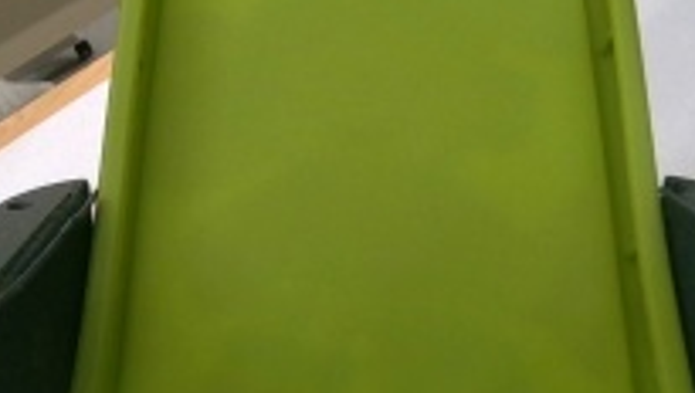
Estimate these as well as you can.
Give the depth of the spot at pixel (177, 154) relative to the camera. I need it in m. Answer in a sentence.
It's about 0.09 m away.
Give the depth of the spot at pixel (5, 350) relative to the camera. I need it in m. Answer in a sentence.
It's about 0.07 m away.
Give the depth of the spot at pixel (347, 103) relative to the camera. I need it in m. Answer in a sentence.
It's about 0.10 m away.
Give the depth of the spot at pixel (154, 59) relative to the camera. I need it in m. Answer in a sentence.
It's about 0.10 m away.
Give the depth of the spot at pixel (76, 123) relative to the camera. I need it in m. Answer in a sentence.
It's about 0.40 m away.
